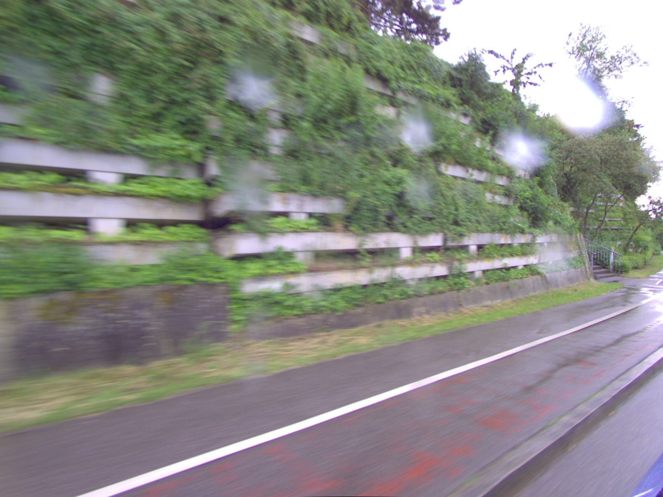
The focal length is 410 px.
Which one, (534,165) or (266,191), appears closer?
(266,191)

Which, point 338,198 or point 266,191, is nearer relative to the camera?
point 266,191

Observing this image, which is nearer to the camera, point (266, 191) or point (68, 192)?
point (68, 192)

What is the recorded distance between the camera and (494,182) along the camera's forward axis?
11.3 meters

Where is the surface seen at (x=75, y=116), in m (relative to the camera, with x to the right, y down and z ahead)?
(-3.10, -1.55, 5.14)

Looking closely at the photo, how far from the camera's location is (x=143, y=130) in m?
5.83

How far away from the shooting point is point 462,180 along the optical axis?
10362 millimetres

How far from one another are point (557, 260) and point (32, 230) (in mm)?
13400

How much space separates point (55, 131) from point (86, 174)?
565 millimetres

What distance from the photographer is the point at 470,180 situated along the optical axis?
35.2 feet

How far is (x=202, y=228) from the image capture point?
20.4 ft

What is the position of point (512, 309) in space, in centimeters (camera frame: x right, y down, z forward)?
(381, 123, 847)

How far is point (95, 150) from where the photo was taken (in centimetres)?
532

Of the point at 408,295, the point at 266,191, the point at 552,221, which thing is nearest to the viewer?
the point at 266,191

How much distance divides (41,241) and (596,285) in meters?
14.8

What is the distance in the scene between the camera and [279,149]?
6.83 meters

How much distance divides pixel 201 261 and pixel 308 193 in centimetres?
203

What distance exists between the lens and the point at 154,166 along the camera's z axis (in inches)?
226

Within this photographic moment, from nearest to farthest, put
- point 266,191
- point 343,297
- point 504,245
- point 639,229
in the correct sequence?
point 266,191 < point 343,297 < point 504,245 < point 639,229

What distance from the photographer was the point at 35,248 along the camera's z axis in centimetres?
437

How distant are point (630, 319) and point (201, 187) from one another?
8010mm

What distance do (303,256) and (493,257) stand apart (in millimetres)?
5558

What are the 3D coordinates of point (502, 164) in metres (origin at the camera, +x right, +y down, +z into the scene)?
(4.99, -2.37, 11.73)
